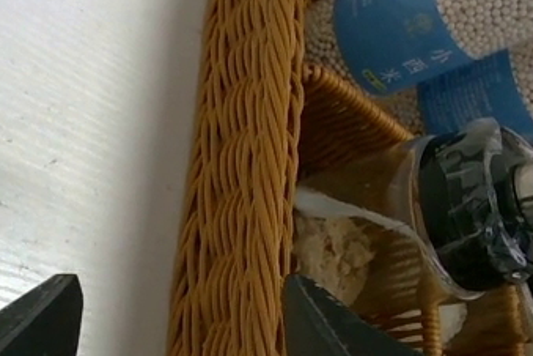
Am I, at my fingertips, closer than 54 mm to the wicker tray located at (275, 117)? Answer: No
